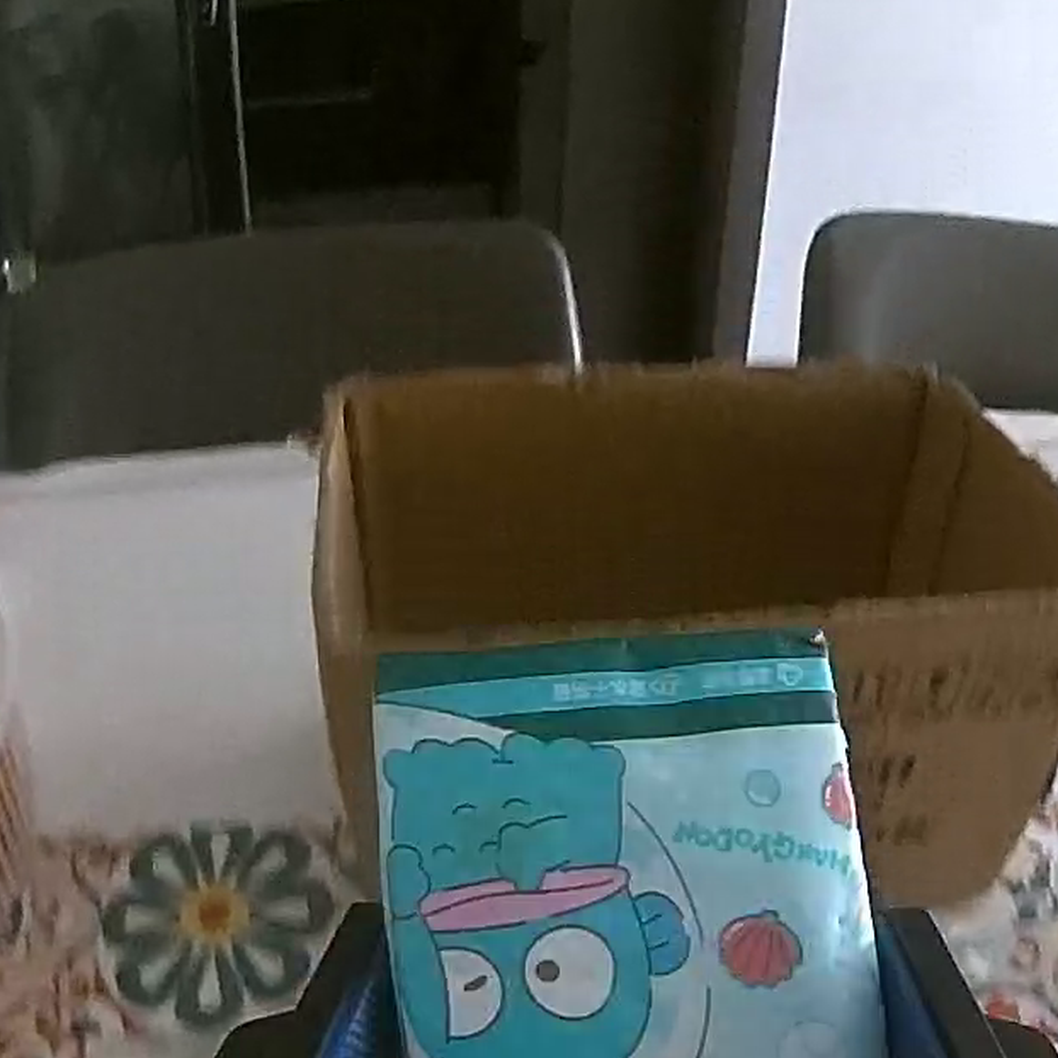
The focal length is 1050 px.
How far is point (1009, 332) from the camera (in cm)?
72.4
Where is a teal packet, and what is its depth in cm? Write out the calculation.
Pixel: (625, 871)
Endpoints: (396, 992), (872, 932)
Span in the image = √((872 − 396)² + (992 − 932)²) = 480 px
Real span ≈ 5.0 cm
Distance from the camera = focal length × real span / span in the image = 1050 × 5.0 / 480 = 10.9 cm
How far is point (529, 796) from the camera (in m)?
0.107
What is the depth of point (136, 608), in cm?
48.9
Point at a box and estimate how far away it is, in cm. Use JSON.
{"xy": [851, 502], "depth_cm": 42.4}
